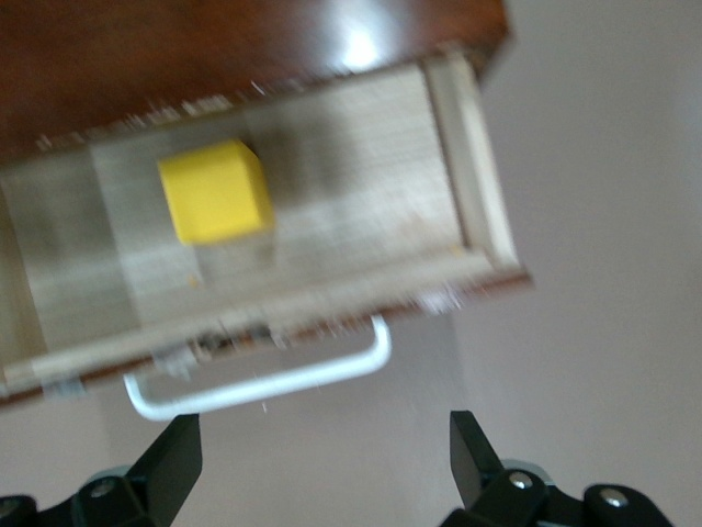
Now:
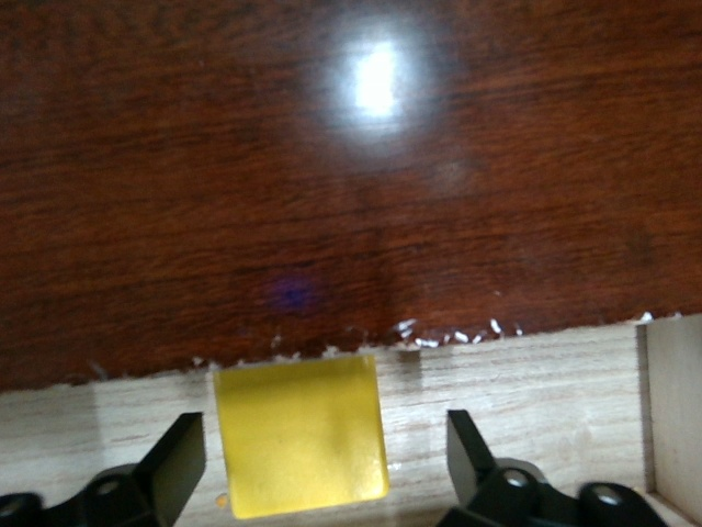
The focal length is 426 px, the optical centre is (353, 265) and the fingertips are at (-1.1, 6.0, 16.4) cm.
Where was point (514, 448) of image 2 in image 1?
[370, 231]
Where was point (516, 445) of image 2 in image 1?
[370, 229]
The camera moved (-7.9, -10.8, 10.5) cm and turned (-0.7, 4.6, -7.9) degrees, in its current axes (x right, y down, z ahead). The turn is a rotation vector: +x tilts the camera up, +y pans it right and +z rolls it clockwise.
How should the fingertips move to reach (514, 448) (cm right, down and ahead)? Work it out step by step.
In image 1: (370, 231)
Lens distortion: small
With the camera's turn undone = (370, 231) rotated by (0.7, -4.6, 7.9) degrees = (341, 226)
Parallax in y = 226 - 448 = -222 px
Pixels from centre = 226 - 265 = -39 px
Depth = (focal length * move down - pixels from centre * move ahead) / parallax = (426 * (-10.8) - (-39) * 10.5) / (-222) = (-4600.8 - (-409.5)) / (-222) = -4191.3 / (-222) = 18.9 cm
Right of the camera = (x - centre x) * depth / focal length = (514 - 353) * 18.9 / 426 = 7.1 cm
Down from the camera = (y - centre y) * depth / focal length = (448 - 265) * 18.9 / 426 = 8.1 cm
Offset = (right, down, depth) - fingertips = (7.1, 8.1, 18.9) - (-1.1, 6.0, 16.4) = (8.2, 2.1, 2.5) cm
If I closed now, would that point be between the fingertips? no
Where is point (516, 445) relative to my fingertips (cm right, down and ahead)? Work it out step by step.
In image 1: (370, 229)
Lens distortion: small
With the camera's turn undone = (370, 229) rotated by (0.7, -4.6, 7.9) degrees = (341, 224)
Parallax in y = 224 - 445 = -221 px
Pixels from centre = 224 - 265 = -41 px
Depth = (focal length * move down - pixels from centre * move ahead) / parallax = (426 * (-10.8) - (-41) * 10.5) / (-221) = (-4600.8 - (-430.5)) / (-221) = -4170.3 / (-221) = 18.9 cm
Right of the camera = (x - centre x) * depth / focal length = (516 - 353) * 18.9 / 426 = 7.2 cm
Down from the camera = (y - centre y) * depth / focal length = (445 - 265) * 18.9 / 426 = 8.0 cm
Offset = (right, down, depth) - fingertips = (7.2, 8.0, 18.9) - (-1.1, 6.0, 16.4) = (8.3, 2.0, 2.5) cm
If I closed now, would that point be between the fingertips? no
